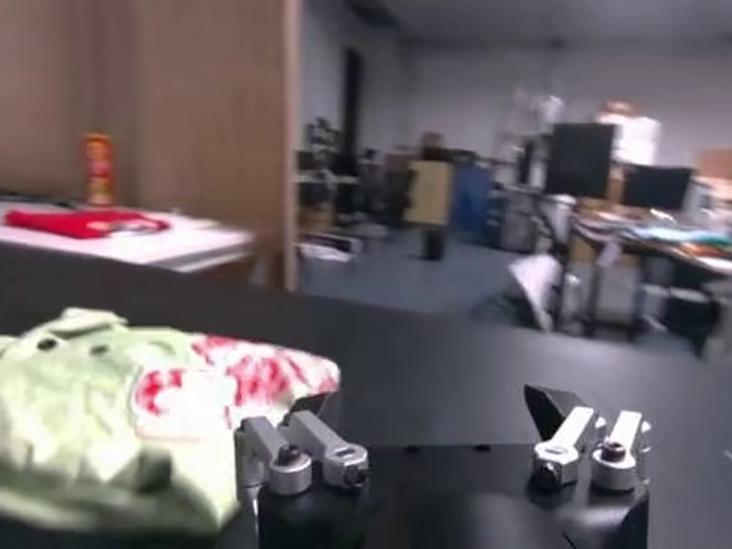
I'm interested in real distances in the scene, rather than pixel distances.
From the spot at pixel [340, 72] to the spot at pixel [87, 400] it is 7.64 meters.
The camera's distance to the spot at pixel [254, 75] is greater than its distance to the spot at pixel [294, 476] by 1.41 meters.
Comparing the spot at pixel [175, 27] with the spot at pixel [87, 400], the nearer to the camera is the spot at pixel [87, 400].
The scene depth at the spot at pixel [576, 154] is 2.07 meters.
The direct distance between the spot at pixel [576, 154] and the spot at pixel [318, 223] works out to 3.95 meters.
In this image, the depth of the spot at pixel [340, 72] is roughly 7.33 meters.
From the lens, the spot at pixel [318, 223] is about 5.74 meters away.
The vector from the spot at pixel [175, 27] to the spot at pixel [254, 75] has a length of 0.26 meters.
